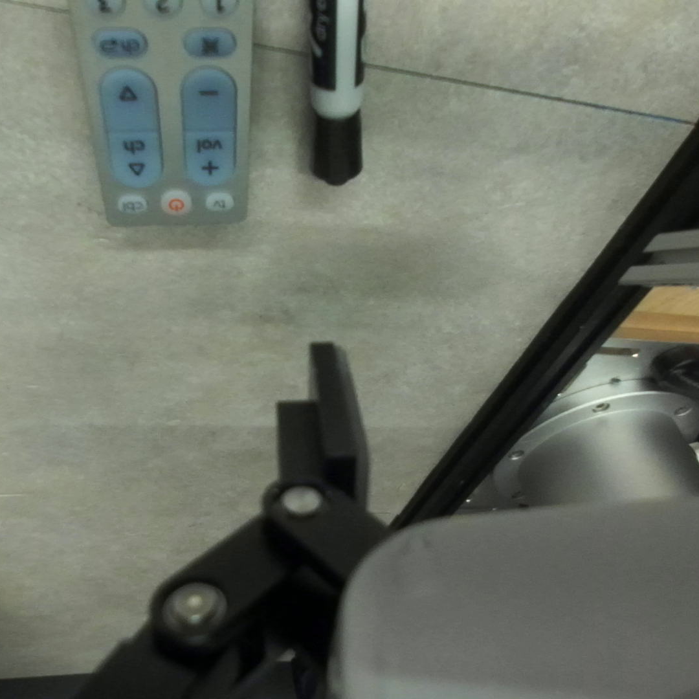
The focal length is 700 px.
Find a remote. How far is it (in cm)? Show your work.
Location: (164, 49)
Edge pixels: (88, 113), (249, 113)
Span in the image = 249 - 88 = 161 px
Real span ~ 4.6 cm
Depth = focal length * real span / span in the image = 700 * 4.6 / 161 = 20.0 cm
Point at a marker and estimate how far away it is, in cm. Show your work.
Location: (337, 112)
Edge pixels: (310, 92), (361, 91)
Span in the image = sqrt((361 - 310)**2 + (92 - 91)**2) = 51 px
Real span ~ 1.5 cm
Depth = focal length * real span / span in the image = 700 * 1.5 / 51 = 20.6 cm
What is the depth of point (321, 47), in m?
0.199
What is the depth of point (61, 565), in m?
0.471
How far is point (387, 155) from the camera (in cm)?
24.8
